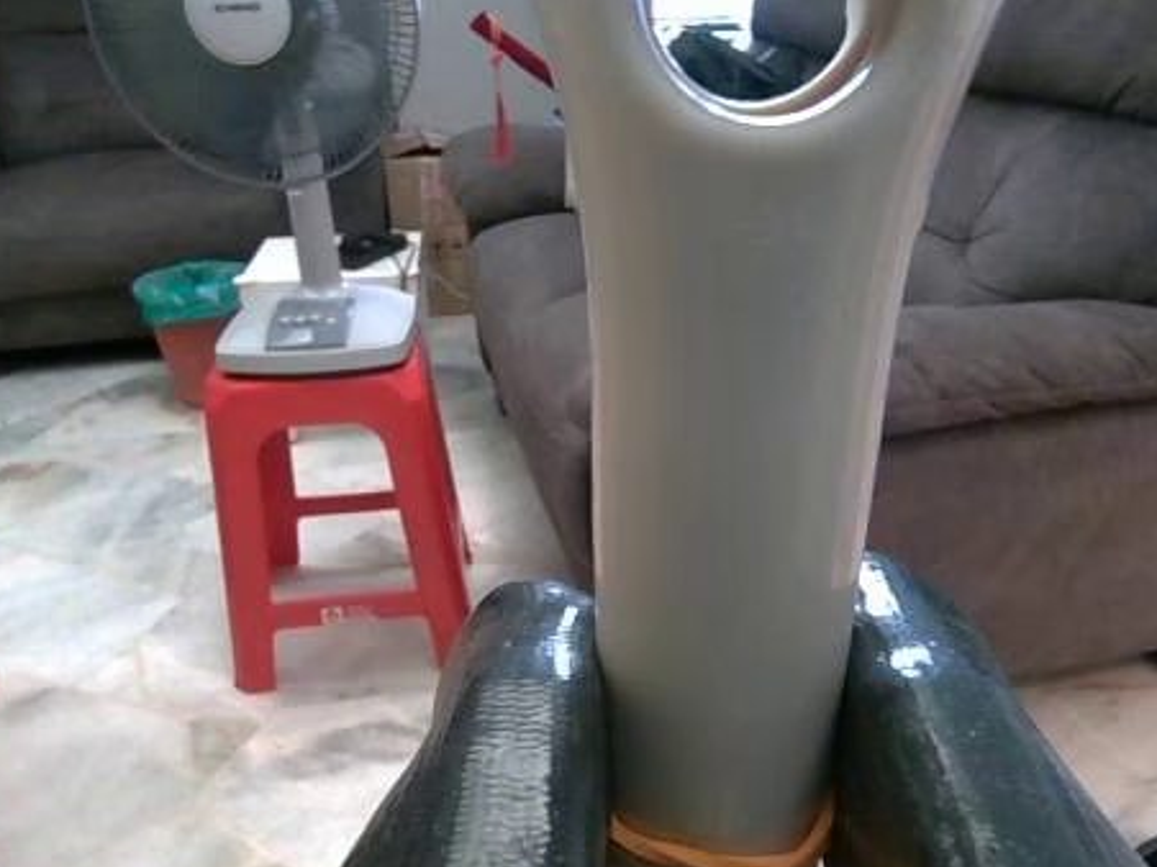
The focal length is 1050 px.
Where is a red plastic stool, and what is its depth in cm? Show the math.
Location: (252, 411)
Endpoints: (218, 531), (455, 490)
Size in pixels = sqrt((455 - 218)**2 + (531 - 490)**2) = 241 px
True size ~ 28.8 cm
Depth = focal length * true size / size in pixels = 1050 * 28.8 / 241 = 125.5 cm
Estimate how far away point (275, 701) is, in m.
1.344
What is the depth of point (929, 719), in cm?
7.0
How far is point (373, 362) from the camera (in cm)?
120.6
